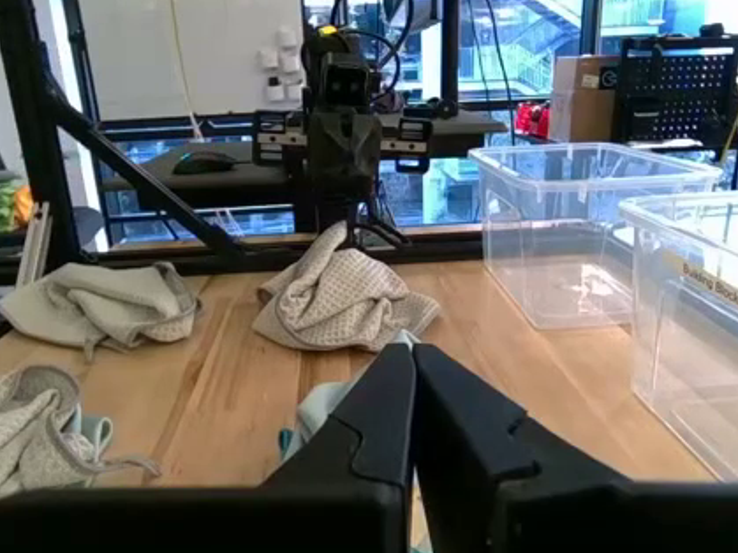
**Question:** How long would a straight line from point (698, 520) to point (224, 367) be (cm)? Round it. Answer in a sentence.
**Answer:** Point (224, 367) lies at a distance from point (698, 520) of about 50 centimetres.

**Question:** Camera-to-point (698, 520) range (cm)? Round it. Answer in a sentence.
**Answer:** In camera coordinates, point (698, 520) has a depth of 4 centimetres.

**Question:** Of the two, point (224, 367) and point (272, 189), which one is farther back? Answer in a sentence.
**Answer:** Of point (224, 367) and point (272, 189), the one with the larger depth is point (272, 189).

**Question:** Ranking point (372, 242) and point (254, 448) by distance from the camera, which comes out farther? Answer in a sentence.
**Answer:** Between point (372, 242) and point (254, 448), the one lying at greater depth is point (372, 242).

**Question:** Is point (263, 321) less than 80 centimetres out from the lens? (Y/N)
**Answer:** Y

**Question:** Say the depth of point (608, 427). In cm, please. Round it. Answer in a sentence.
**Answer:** From where the picture was taken, point (608, 427) is about 41 centimetres away.

